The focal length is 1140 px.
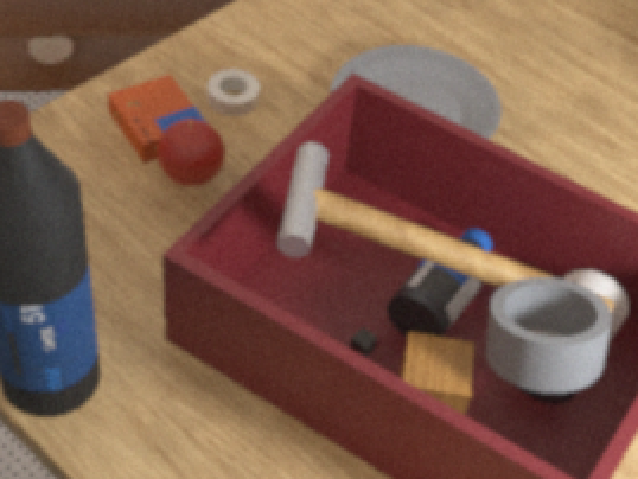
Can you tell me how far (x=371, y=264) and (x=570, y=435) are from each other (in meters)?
0.254

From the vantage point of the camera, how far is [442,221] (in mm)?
1169

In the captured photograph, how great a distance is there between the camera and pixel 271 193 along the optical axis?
106.4cm

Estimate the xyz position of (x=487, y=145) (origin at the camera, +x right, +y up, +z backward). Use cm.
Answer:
(15.8, 8.8, -107.8)

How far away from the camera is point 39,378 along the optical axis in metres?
0.934

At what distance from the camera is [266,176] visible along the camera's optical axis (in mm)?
1036

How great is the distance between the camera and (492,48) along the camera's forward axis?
136.9 centimetres

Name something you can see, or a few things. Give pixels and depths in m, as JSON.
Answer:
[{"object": "bottle", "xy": [435, 295], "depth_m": 1.029}, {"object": "box", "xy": [150, 112], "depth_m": 1.205}]

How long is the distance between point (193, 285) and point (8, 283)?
0.557 ft

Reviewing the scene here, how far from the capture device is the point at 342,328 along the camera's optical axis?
1067 mm

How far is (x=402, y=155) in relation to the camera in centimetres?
114.5

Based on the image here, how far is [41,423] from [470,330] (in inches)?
15.87

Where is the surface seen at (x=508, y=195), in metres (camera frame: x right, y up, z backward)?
(0.182, 0.042, -1.096)

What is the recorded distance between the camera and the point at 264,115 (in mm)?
1259
